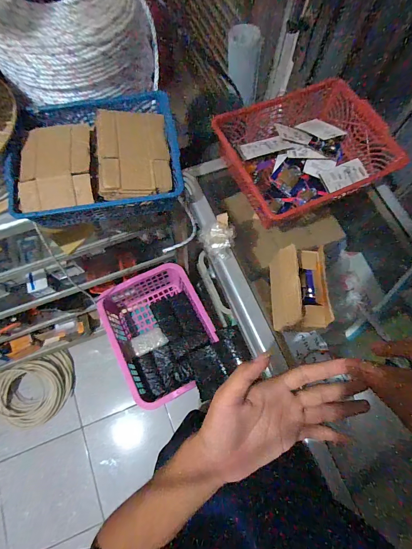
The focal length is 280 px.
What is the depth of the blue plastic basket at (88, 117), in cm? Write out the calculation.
Endpoints: (4, 173), (179, 149)
Real span ≈ 33.2 cm
Span in pixels = √((179 - 4)² + (173 - 149)²) = 177 px
Depth = focal length × real span / span in pixels = 280 × 33.2 / 177 = 52.5 cm
